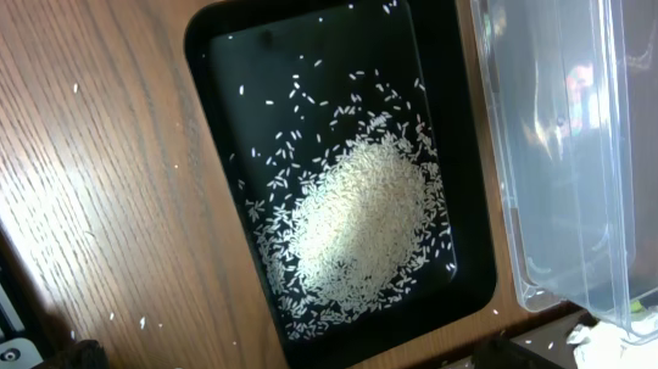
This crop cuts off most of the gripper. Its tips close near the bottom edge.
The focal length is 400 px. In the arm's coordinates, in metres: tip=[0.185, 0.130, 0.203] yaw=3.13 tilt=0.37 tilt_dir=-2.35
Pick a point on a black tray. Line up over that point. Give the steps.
Black tray: pixel (251, 37)
Spot straight below the gripper: (213, 210)
Gap right in the image: about 0.029 m
Gap up in the image: about 0.124 m
Image right, in the arm's axes = (cos(yaw), sin(yaw)) = (cos(3.13), sin(3.13)) = (-1.000, 0.012)
Image up, in the arm's axes = (-sin(yaw), cos(yaw)) = (-0.012, -1.000)
Move = gap right * image right + gap up * image up = 0.029 * (-1.000, 0.012) + 0.124 * (-0.012, -1.000) = (-0.030, -0.124) m
Target = tip + move = (0.185, 0.130) + (-0.030, -0.124) = (0.155, 0.006) m
Length of the move = sqrt((-0.030)^2 + (-0.124)^2) = 0.128 m
Lined up before the move (within 0.02 m)? 0.128 >= 0.02, so no
